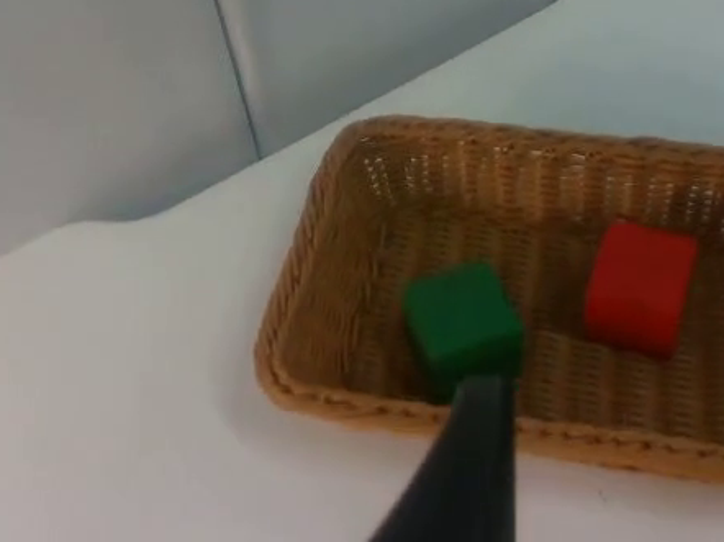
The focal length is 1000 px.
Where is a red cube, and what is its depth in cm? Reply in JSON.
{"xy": [641, 272], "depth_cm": 52.0}
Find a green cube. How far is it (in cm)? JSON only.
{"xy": [464, 321], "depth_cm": 50.4}
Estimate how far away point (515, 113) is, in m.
0.684
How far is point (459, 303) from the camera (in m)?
0.510
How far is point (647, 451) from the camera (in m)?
0.456
